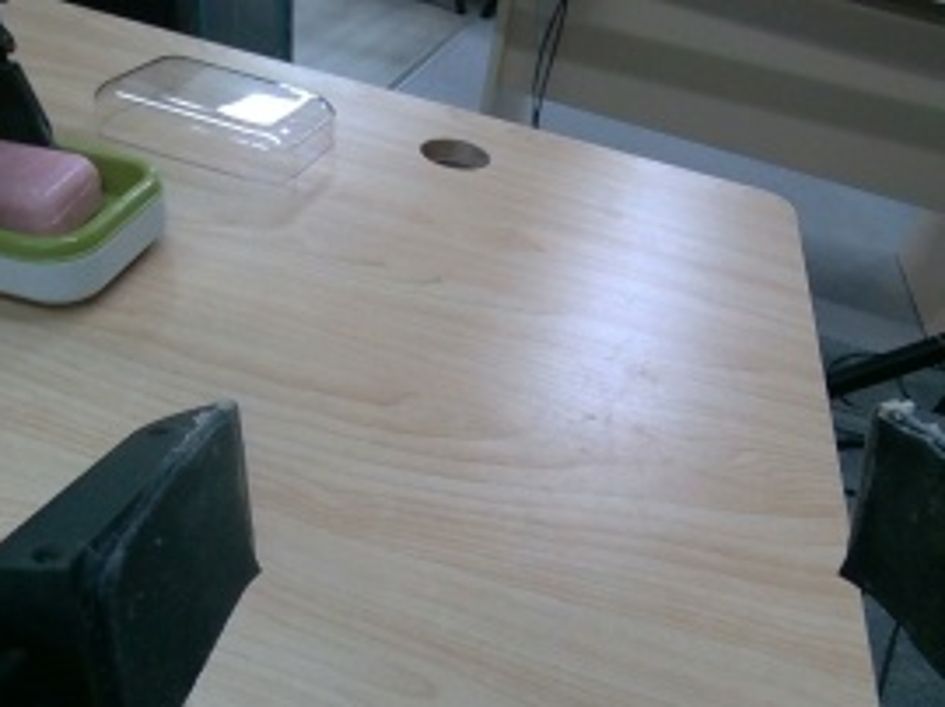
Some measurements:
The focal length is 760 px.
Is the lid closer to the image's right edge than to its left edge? no
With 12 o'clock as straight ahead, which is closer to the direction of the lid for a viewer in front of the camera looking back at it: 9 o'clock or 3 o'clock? 3 o'clock
